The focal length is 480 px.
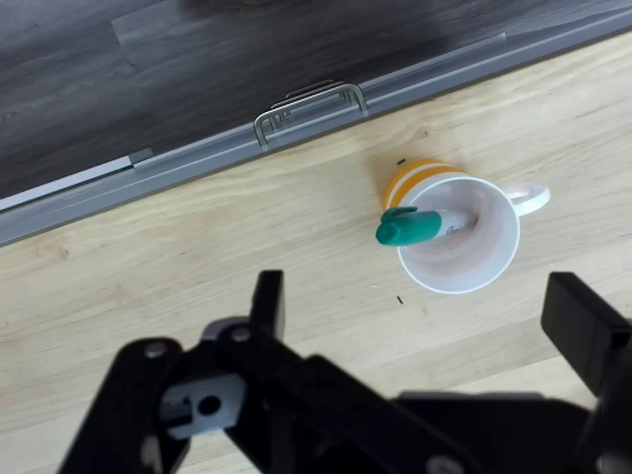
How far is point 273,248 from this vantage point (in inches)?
14.61

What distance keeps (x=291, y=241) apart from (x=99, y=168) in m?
0.805

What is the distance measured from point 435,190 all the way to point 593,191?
0.127m

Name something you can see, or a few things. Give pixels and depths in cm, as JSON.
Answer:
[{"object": "green-capped marker", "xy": [411, 228], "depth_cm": 24.2}, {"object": "orange-striped mug", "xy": [460, 278], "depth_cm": 30.6}]

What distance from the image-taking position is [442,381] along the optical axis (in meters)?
0.409

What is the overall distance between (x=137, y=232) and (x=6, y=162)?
1.108 metres

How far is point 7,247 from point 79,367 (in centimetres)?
11.2

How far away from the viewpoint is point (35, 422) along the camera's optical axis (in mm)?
419

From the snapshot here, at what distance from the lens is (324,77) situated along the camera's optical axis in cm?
117.4

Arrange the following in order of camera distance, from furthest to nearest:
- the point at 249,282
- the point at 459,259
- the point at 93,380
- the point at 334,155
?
the point at 93,380, the point at 249,282, the point at 334,155, the point at 459,259

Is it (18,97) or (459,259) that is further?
(18,97)

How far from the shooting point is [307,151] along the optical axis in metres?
0.349

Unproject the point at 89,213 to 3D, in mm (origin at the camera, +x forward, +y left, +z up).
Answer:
(364, 169, 17)

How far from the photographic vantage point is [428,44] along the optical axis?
1.151 meters

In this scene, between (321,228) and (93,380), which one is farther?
(93,380)

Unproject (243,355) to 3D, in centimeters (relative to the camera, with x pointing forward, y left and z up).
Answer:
(10.7, 1.6, -2.6)

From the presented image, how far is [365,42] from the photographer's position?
115.0 cm

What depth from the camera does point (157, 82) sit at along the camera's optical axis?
1.181m
